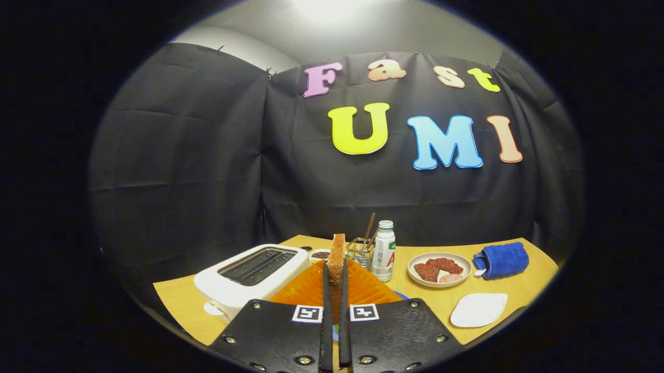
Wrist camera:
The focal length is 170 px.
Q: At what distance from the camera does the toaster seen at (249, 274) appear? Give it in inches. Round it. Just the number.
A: 8
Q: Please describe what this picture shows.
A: A gripper holds a brown slice resembling bread above a wooden table with a white toaster, a bottle, dishes and a blue cloth-like item, in front of a black curtain bearing colourful letters.
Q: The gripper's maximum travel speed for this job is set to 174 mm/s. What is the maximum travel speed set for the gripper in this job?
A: The maximum travel speed is set to 174 mm/s.
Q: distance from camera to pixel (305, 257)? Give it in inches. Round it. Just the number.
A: 11
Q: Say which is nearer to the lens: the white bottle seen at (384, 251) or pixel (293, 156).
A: white bottle seen at (384, 251)
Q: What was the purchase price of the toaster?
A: The photo cannot show that.
